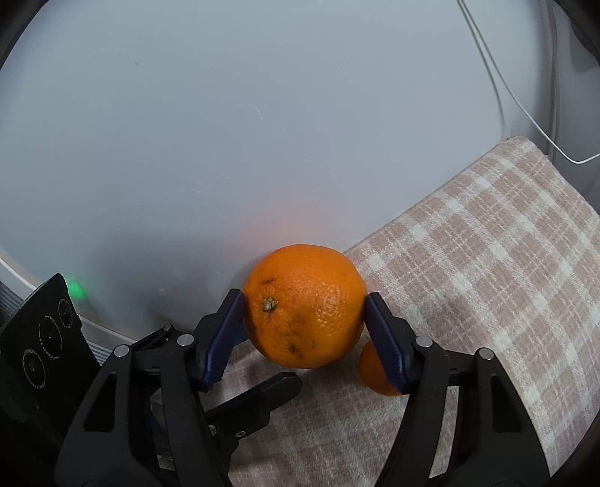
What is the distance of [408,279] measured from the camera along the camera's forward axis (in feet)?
0.453

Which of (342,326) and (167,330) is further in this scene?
(167,330)

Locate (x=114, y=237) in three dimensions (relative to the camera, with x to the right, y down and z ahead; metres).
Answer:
(-0.119, 0.001, 0.111)

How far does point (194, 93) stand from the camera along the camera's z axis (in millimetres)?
79

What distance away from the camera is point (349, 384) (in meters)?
0.117

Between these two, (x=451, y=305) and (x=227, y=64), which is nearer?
(x=227, y=64)

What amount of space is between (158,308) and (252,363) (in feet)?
0.311

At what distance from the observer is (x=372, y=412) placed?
0.328 feet

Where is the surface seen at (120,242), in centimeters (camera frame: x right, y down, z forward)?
(-11.7, 0.3, 11.4)

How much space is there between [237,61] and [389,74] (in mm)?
78

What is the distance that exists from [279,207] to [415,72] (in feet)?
0.386

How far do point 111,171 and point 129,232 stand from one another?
0.139 feet

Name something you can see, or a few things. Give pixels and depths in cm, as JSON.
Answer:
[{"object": "checked cloth", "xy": [488, 262], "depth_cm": 11.3}, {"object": "large orange", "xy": [306, 305], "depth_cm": 9.8}, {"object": "white wall", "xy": [225, 131], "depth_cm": 9.7}]

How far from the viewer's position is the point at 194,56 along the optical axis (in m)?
0.067

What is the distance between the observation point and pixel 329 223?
15.6cm

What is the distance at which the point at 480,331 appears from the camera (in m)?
0.095

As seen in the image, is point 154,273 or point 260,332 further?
point 154,273

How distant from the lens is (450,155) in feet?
0.475
